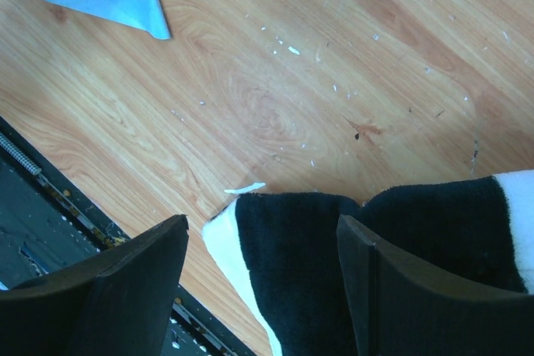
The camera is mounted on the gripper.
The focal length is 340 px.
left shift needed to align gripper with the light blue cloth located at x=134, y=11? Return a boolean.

true

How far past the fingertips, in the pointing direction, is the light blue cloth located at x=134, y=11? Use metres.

Still 0.178 m.

